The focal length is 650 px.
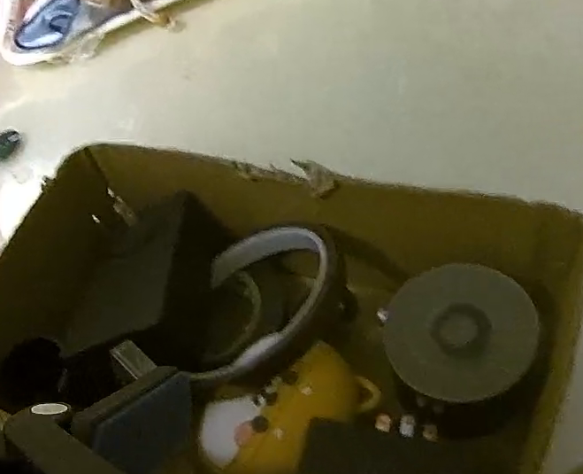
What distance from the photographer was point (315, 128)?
393 mm

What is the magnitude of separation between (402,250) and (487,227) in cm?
4.0

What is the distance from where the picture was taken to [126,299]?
0.257 metres

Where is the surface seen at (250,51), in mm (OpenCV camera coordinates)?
(-31, -130, 459)

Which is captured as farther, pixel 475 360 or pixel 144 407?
pixel 475 360

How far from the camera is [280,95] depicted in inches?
16.53

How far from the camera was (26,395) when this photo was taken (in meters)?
0.265

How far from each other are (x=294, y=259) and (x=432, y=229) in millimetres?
77

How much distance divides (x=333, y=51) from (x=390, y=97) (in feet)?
0.217

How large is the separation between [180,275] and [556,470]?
0.169 metres

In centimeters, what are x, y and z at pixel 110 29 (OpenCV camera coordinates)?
(-14.8, -16.0, 49.5)

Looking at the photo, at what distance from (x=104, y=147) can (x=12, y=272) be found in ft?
0.237

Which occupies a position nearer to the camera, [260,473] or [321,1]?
[260,473]

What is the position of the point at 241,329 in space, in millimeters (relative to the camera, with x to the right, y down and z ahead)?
(-21, 37, 269)

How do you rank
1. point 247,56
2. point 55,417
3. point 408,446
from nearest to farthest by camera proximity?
1. point 55,417
2. point 408,446
3. point 247,56

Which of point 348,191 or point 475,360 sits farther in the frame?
point 348,191

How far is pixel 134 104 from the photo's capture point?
45.3cm

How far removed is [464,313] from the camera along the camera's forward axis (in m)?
0.239

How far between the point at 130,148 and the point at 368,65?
0.189m

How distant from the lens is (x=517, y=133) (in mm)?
354

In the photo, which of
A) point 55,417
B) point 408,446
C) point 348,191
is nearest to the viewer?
point 55,417

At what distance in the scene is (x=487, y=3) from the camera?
43.9 cm

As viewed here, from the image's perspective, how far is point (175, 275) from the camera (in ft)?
0.850
